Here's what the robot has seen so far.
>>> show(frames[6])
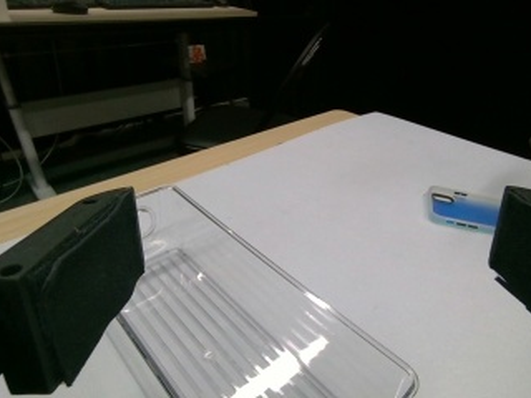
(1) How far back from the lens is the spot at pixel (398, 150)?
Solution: 59.5 centimetres
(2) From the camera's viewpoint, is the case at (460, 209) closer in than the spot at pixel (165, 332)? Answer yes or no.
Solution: no
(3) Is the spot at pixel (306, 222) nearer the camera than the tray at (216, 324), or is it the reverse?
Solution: the tray at (216, 324)
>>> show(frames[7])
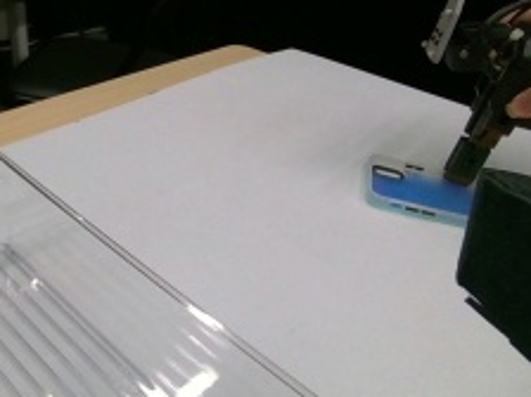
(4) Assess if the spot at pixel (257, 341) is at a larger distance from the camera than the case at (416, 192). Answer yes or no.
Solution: no
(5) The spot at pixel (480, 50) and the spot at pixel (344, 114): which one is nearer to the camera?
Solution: the spot at pixel (480, 50)
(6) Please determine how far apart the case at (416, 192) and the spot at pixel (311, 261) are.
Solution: 14.5 centimetres
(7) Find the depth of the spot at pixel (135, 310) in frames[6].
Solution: 30.4 centimetres
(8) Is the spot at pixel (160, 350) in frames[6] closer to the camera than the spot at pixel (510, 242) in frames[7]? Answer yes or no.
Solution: no
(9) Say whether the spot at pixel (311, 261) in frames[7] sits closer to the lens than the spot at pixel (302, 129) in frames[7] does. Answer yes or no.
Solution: yes
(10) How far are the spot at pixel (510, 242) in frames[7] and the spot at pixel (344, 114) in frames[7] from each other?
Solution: 52.5 centimetres
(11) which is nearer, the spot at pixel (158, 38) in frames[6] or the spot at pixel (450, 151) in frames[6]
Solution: the spot at pixel (450, 151) in frames[6]
